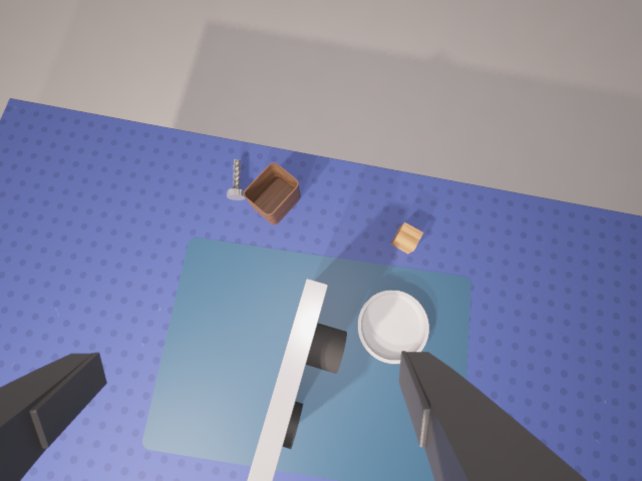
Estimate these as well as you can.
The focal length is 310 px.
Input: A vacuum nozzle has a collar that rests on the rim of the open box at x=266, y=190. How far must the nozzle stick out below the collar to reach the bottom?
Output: ~2.2 in
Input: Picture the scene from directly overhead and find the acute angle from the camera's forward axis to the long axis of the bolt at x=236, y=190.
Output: ~2 degrees
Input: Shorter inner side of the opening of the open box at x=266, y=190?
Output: ~2.1 in
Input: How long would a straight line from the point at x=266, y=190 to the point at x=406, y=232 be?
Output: ~9.3 in
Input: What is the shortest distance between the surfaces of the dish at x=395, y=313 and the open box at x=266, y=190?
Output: ~7.3 in
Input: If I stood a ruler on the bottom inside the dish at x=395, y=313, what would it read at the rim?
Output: ~0.5 in
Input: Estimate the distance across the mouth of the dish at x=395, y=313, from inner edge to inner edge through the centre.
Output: ~3.8 in
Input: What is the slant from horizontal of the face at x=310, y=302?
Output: ~0 degrees
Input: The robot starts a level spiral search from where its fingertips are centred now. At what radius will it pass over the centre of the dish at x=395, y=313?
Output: ~5.2 in
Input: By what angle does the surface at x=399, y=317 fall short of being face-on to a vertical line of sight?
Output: ~0 degrees
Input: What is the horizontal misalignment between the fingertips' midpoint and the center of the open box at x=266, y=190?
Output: ~7.4 in
